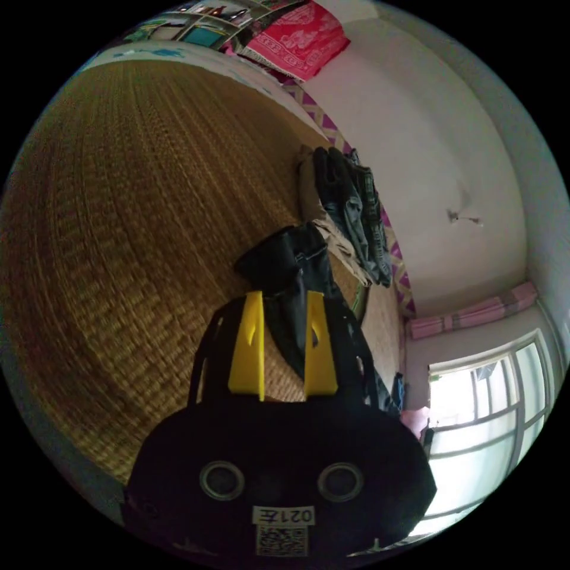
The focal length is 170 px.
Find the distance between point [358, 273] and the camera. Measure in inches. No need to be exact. 23in, roughly.
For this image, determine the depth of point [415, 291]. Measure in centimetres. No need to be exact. That's 206cm.
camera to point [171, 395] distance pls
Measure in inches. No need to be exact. Point [171, 395] sits about 5in away.
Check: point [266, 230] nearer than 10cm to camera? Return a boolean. False
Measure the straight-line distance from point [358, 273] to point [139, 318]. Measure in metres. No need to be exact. Roughly 0.62m in a straight line.
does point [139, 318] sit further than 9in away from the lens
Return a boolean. False
